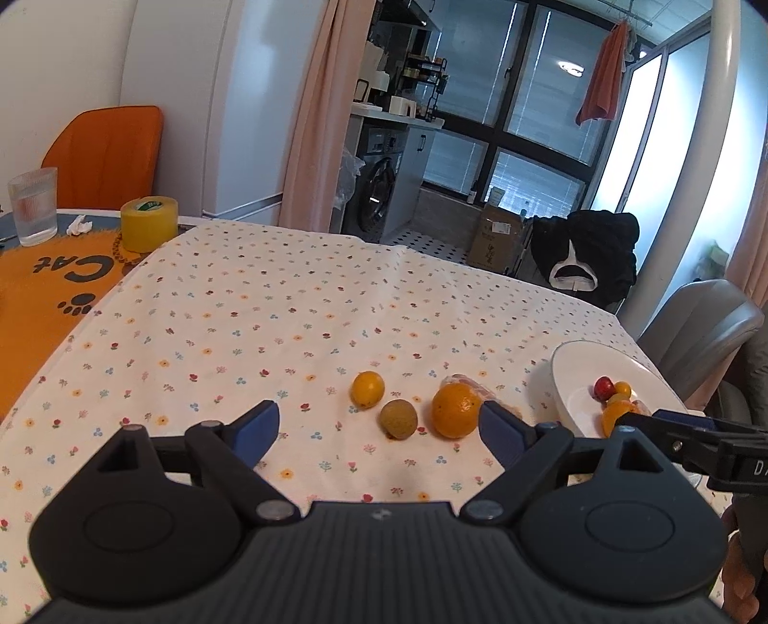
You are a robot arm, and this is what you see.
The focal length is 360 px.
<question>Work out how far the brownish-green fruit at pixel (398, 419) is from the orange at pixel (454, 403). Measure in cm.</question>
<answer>The segment joining the brownish-green fruit at pixel (398, 419) and the orange at pixel (454, 403) has a length of 4.1 cm.</answer>
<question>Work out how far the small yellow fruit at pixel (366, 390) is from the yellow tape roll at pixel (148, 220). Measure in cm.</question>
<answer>The segment joining the small yellow fruit at pixel (366, 390) and the yellow tape roll at pixel (148, 220) has a length of 33.3 cm.</answer>
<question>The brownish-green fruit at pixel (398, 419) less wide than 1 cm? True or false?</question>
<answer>False.</answer>
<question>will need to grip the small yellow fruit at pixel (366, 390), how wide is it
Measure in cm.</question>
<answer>The estimated width of the small yellow fruit at pixel (366, 390) is 2.7 cm.</answer>
